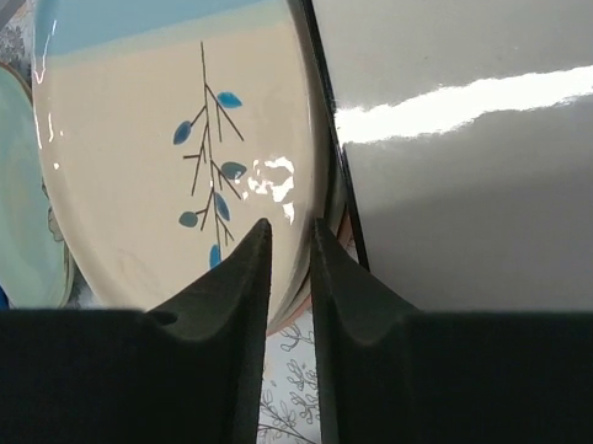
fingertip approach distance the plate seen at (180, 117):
61 millimetres
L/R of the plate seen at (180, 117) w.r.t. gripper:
left
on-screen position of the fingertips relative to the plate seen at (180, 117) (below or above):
below
